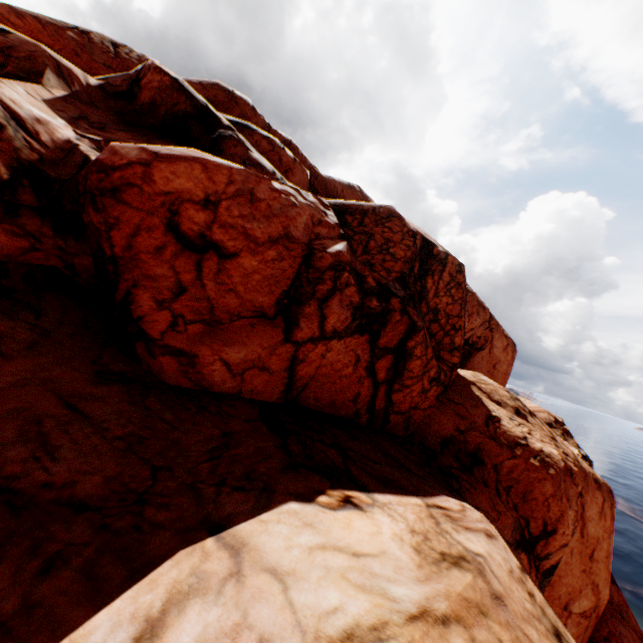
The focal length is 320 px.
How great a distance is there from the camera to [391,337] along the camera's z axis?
409 inches

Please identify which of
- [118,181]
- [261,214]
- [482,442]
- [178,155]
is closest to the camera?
[118,181]

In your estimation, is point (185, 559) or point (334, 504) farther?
point (334, 504)

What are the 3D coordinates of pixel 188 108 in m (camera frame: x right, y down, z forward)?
(-6.48, -10.39, 15.65)

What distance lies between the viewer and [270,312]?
8852mm

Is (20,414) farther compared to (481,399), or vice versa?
(481,399)

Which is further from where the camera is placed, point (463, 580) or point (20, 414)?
point (20, 414)

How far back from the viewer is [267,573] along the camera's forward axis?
3510mm

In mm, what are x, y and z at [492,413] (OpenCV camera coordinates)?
(7513, 4032, 14102)

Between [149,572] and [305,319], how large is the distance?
6379 mm

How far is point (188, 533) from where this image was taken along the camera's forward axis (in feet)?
12.7

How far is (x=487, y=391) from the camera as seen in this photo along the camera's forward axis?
55.6ft

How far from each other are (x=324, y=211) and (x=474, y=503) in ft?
34.9

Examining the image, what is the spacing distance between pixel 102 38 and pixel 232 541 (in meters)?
29.7

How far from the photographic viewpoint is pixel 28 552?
353 centimetres

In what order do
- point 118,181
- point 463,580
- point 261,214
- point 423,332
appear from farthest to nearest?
point 423,332
point 261,214
point 118,181
point 463,580

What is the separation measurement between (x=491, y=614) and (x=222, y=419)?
17.6 feet

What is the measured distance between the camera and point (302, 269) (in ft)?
30.1

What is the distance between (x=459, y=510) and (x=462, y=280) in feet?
35.0

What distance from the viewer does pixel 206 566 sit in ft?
11.4

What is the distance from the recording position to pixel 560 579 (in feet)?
51.1

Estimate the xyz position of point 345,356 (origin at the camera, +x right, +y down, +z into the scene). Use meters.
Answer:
(0.71, 1.05, 9.70)

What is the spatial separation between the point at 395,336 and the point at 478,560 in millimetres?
6729
